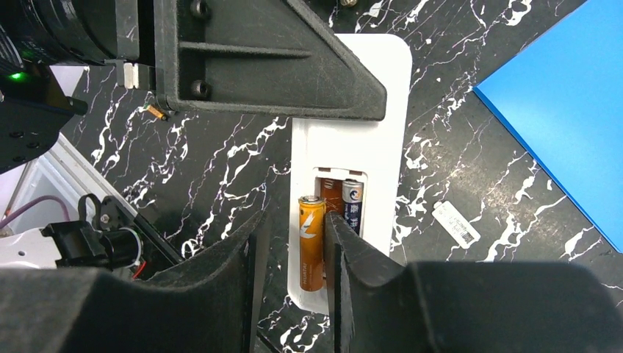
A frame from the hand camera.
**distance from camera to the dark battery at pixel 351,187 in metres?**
Roughly 0.134 m.

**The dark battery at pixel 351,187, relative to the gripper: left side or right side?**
Right!

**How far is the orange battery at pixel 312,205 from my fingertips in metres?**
Approximately 0.014 m.

